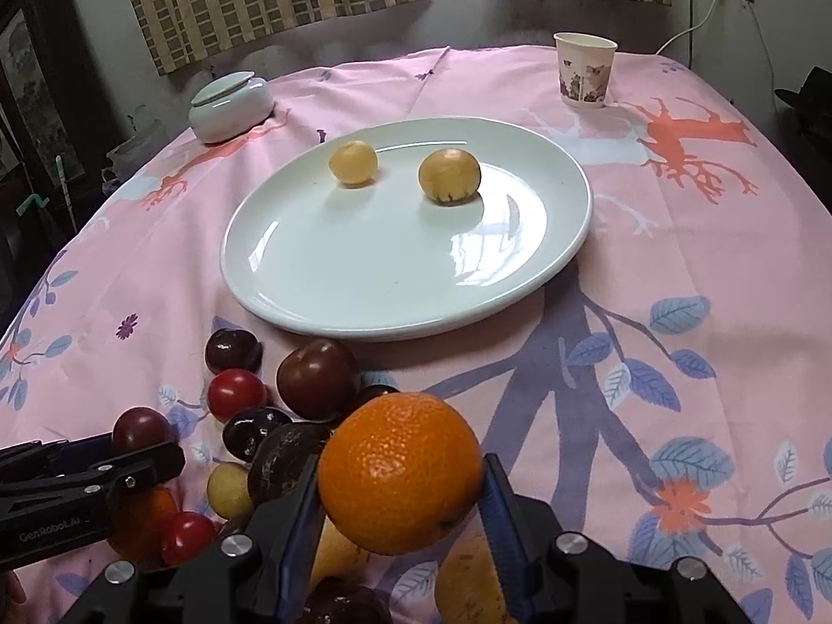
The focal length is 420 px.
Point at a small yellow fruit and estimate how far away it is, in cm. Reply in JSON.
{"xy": [352, 164], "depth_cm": 30.6}
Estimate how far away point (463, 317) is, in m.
0.187
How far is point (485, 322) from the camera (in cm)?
22.1
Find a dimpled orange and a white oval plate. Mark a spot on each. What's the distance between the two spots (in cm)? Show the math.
Dimpled orange: at (401, 466), depth ≈ 9.8 cm
White oval plate: at (318, 255), depth ≈ 27.9 cm
Difference across the image ≈ 11.5 cm
Depth difference = 27.9 − 9.8 = 18.1 cm
Distance = √(difference across the image² + depth difference²) = √(11.5² + 18.1²) = 21.4 cm
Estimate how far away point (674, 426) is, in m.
0.162
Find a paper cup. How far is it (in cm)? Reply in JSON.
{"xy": [585, 57], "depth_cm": 32.2}
